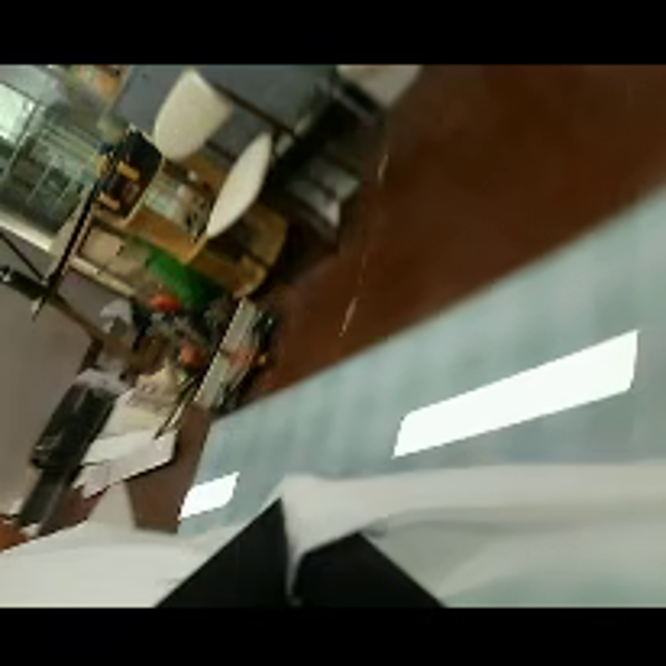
Looking through the camera, the surface at 570,360 is about 607 millimeters away.
Depth-wise, of the surface at 198,224 and the surface at 648,408, the nearer is the surface at 648,408.
From the camera's viewpoint, the closer of the surface at 661,405 and the surface at 447,434 is the surface at 661,405.
Of the surface at 638,305 and the surface at 509,373, the one nearer the lens is the surface at 638,305.
Straight-line distance, the surface at 198,224 to the surface at 570,360: 2041 millimeters.
Measured point to point, the surface at 648,408 and the surface at 638,305 are 86 millimeters apart.
